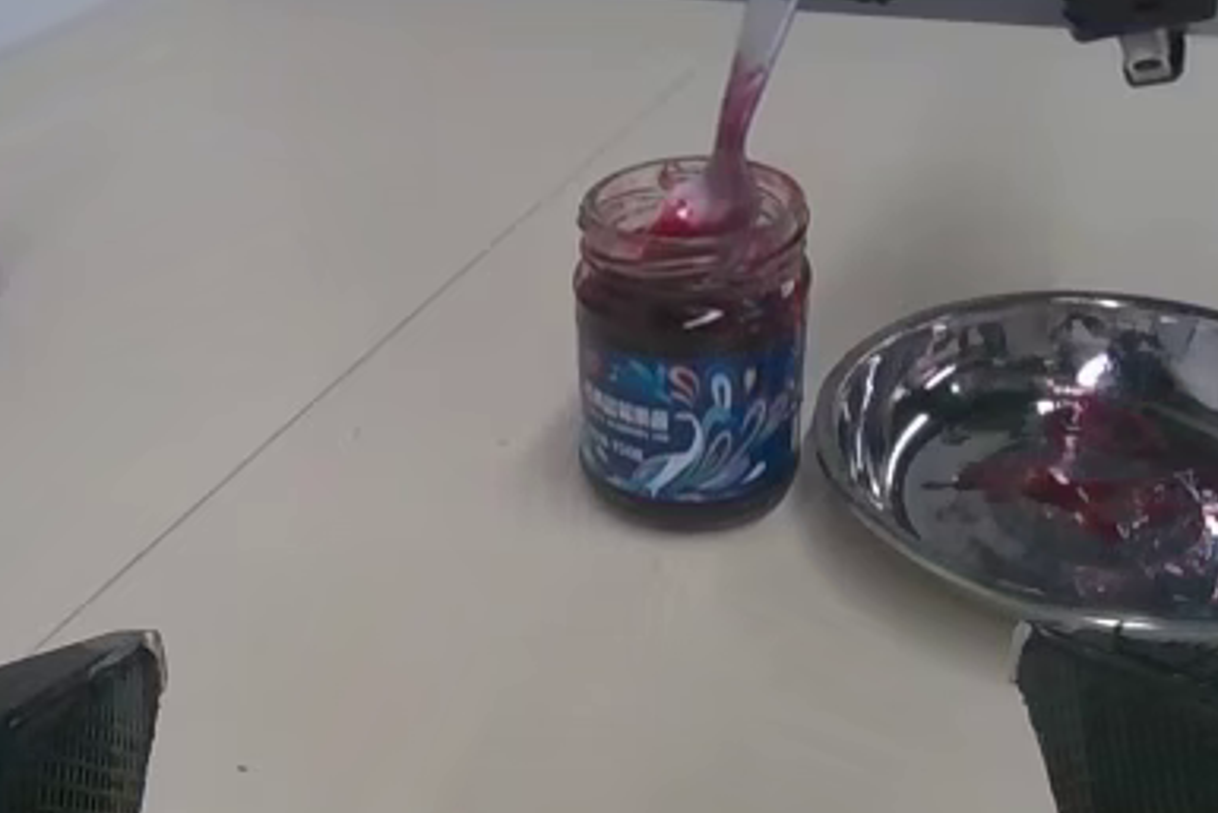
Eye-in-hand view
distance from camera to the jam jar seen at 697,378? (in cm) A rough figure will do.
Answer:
Depth: 29 cm.
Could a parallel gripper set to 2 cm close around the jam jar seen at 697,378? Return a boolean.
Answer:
False
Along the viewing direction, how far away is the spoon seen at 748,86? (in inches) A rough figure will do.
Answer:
The spoon seen at 748,86 sits about 11 in away.
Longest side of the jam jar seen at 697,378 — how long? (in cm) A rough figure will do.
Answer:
Best guess, 9 cm.
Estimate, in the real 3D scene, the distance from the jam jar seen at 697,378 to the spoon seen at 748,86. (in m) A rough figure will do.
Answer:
Approximately 0.07 m.
